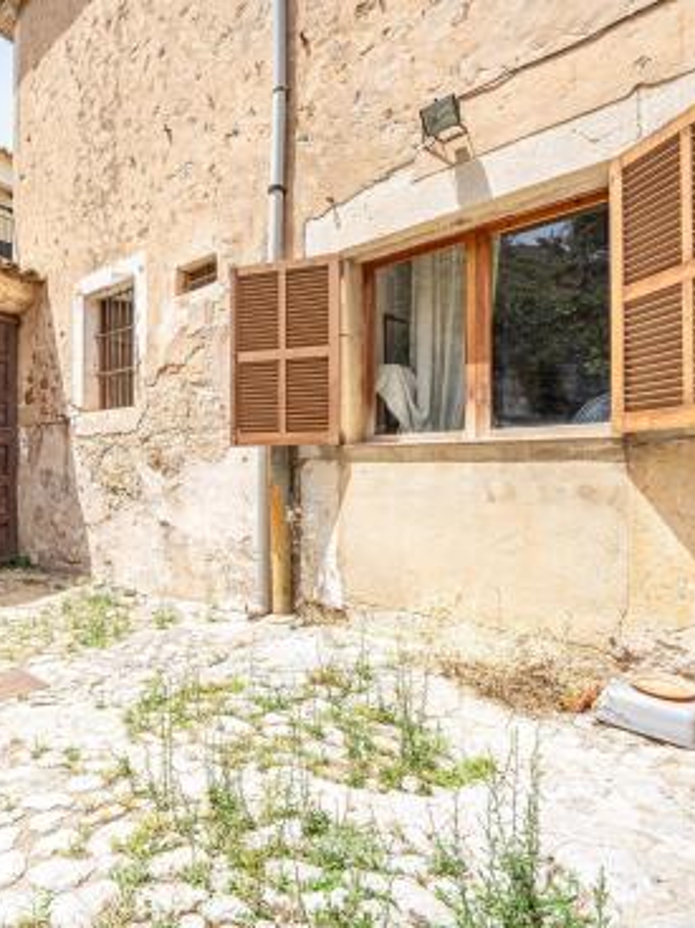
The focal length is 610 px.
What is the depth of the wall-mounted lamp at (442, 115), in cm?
348.2
